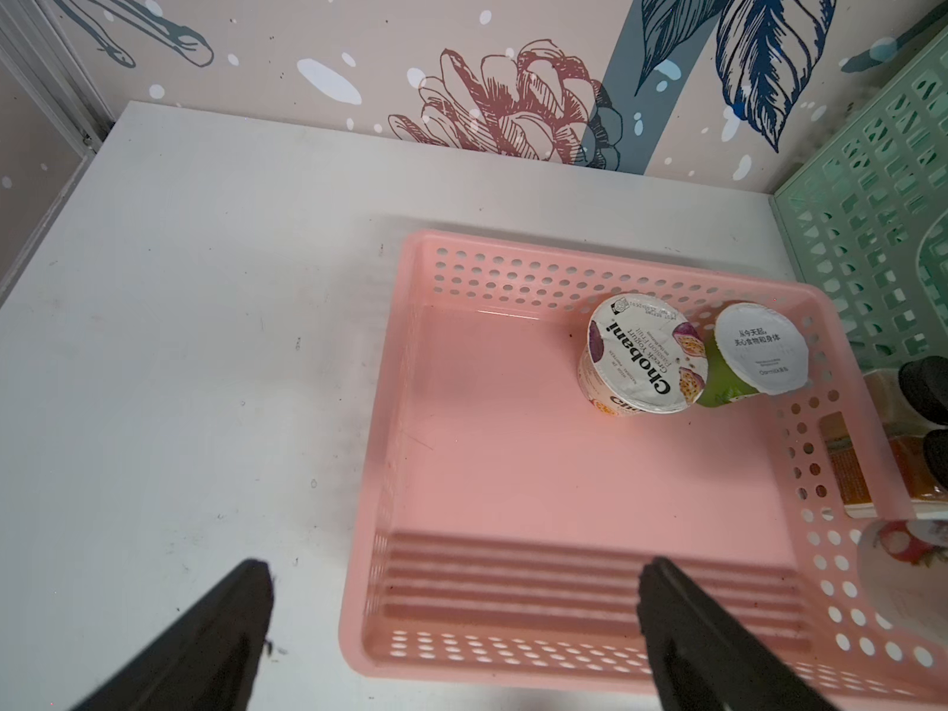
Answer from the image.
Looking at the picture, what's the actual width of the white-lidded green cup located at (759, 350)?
About 7.3 cm, judging by the image.
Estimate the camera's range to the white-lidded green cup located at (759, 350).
It's 30.0 cm away.
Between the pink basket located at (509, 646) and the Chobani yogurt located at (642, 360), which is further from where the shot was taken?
The Chobani yogurt, I'd say.
